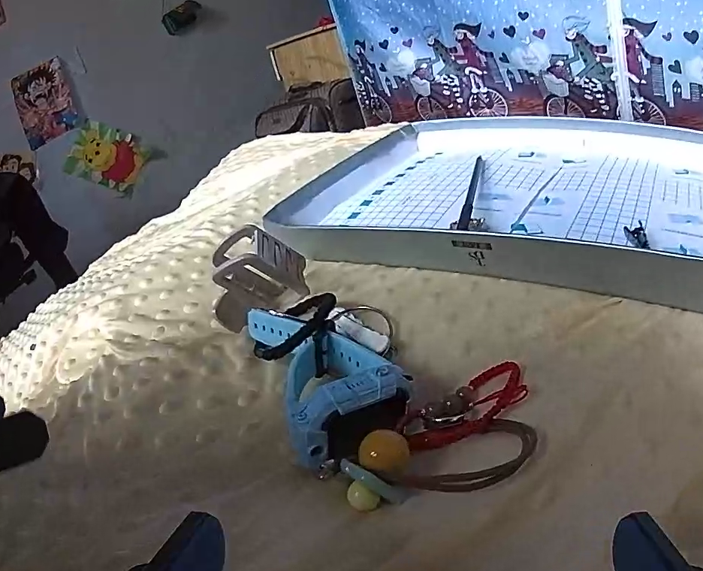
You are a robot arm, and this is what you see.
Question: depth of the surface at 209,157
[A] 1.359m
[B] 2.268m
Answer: B

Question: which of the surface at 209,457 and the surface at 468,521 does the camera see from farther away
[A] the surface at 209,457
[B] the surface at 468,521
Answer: A

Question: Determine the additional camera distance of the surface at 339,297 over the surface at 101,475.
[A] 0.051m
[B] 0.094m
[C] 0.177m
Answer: B

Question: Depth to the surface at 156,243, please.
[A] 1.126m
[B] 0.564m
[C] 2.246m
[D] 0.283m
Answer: B

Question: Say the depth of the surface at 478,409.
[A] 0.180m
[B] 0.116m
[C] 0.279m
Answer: A

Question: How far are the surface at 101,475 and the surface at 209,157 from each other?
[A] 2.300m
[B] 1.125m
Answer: A

